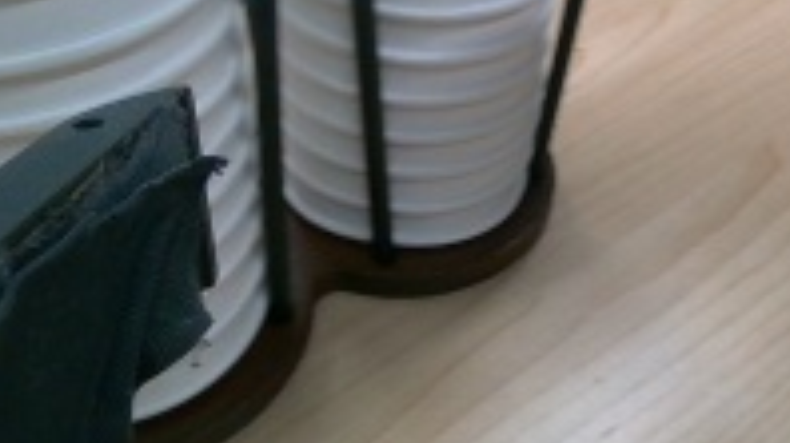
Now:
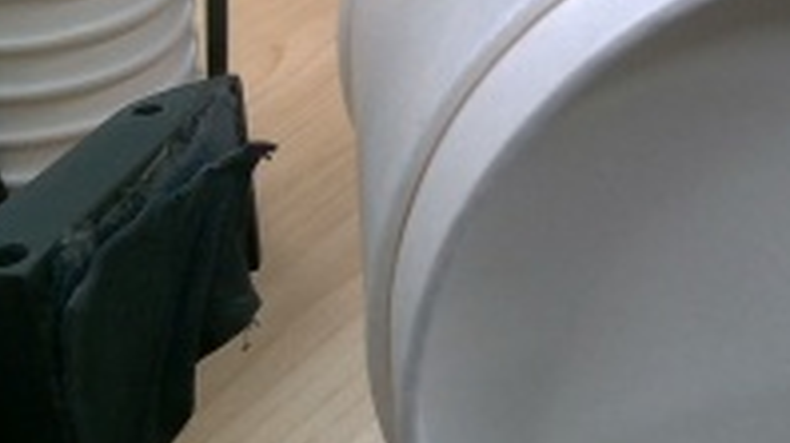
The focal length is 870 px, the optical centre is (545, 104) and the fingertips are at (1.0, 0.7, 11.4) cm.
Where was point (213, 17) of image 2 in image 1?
[569, 13]
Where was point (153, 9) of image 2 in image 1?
out of view
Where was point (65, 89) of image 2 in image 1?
[450, 61]
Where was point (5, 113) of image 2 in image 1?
[401, 76]
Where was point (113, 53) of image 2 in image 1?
[492, 34]
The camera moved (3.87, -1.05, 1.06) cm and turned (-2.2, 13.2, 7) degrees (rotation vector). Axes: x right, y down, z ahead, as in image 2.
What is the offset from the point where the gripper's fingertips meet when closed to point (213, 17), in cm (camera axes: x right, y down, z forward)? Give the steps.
In image 1: (569, 13)
Lens distortion: small
With the camera's turn undone = (569, 13) rotated by (2.2, -13.2, -7) degrees = (352, -13)
Shift in x = 352 - 213 = 139 px
Pixels from centre = 352 - 545 = -193 px
Depth = (focal length × move right - pixels from centre × move ahead) / shift = (870 × 3.87 - (-193) × 1.06) / 139 = (3366.9 - (-204.58)) / 139 = 3571.48 / 139 = 25.7 cm
Right of the camera = (x - centre x) × depth / focal length = (213 - 545) × 25.7 / 870 = -9.8 cm
Down from the camera = (y - centre y) × depth / focal length = (17 - 104) × 25.7 / 870 = -2.6 cm
Offset = (right, down, depth) - fingertips = (-9.8, -2.6, 25.7) - (1.0, 0.7, 11.4) = (-10.8, -3.3, 14.3) cm
Would the fingertips close on that exact spot? no
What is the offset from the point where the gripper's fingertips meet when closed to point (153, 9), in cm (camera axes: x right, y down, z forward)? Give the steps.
In image 1: out of view, so can't triangulate
Depth by eye ≈ 22.5 cm
Right of the camera = (x - centre x) × depth / focal length = (153 - 545) × 22.5 / 870 = -10.1 cm
Down from the camera = (y - centre y) × depth / focal length = (9 - 104) × 22.5 / 870 = -2.5 cm
Offset = (right, down, depth) - fingertips = (-10.1, -2.5, 22.5) - (1.0, 0.7, 11.4) = (-11.1, -3.2, 11.1) cm
Would the fingertips close on that exact spot? no
